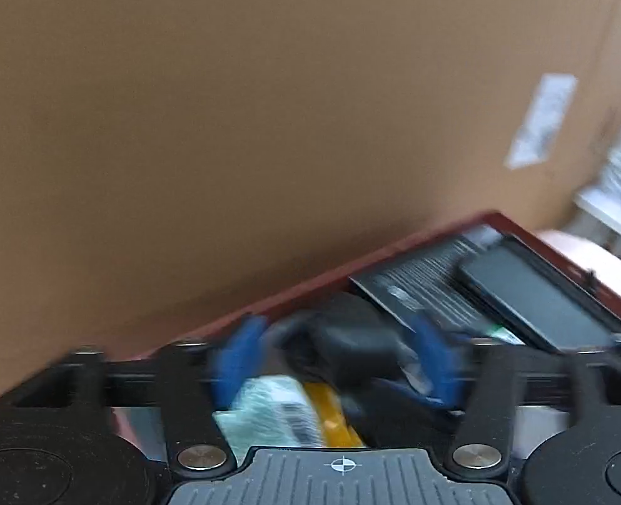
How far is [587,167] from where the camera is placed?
0.57 meters

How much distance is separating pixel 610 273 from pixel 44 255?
0.56 m

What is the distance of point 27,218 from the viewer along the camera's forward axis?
0.533ft

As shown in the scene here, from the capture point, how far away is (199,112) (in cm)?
18.1

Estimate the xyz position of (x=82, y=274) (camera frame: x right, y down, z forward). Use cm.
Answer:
(-10.3, 1.2, 19.4)

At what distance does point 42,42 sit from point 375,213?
8.64 inches

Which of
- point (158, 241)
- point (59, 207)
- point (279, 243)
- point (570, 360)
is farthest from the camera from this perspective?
point (279, 243)

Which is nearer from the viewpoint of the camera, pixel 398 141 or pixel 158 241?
pixel 158 241

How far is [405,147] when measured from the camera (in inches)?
10.78

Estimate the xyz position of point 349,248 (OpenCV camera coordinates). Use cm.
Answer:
(2.5, -0.3, 30.2)

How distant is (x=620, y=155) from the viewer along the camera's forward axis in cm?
64.3

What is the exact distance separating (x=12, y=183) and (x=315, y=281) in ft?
0.50

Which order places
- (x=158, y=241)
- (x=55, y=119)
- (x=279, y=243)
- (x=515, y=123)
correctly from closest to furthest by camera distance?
(x=55, y=119), (x=158, y=241), (x=279, y=243), (x=515, y=123)

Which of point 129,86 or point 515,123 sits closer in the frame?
point 129,86

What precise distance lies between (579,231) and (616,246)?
0.08 m

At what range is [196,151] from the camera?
7.55 inches

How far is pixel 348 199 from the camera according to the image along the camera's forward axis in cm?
27.1

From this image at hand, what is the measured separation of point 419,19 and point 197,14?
12.2cm

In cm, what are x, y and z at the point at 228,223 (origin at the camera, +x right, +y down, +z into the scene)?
(-4.0, -1.4, 22.7)

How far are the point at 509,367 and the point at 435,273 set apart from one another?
179mm

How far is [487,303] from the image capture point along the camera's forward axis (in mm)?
244

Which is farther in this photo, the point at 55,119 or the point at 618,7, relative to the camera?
the point at 618,7

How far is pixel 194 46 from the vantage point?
162mm
